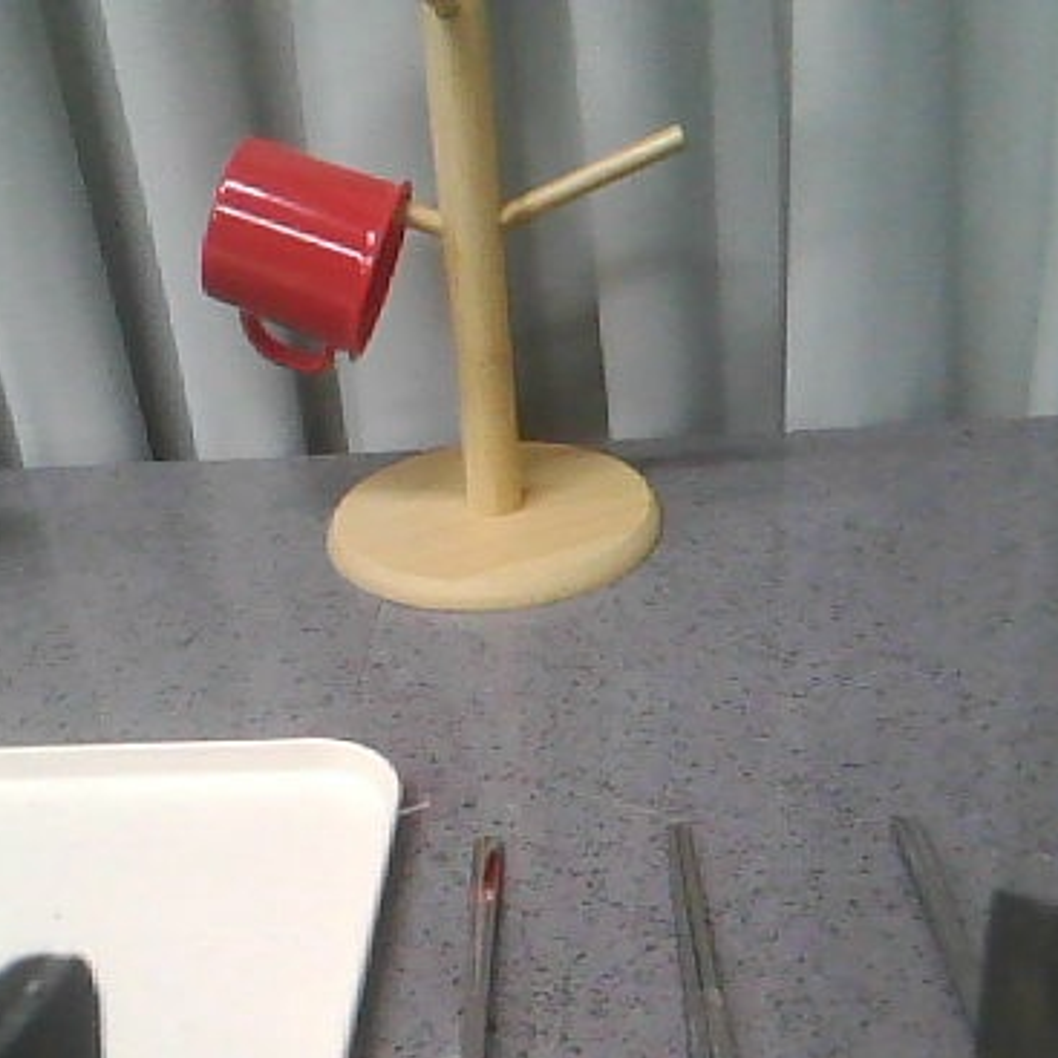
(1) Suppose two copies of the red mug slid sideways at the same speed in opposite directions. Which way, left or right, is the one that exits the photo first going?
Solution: left
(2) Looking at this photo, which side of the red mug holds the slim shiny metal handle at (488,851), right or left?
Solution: right
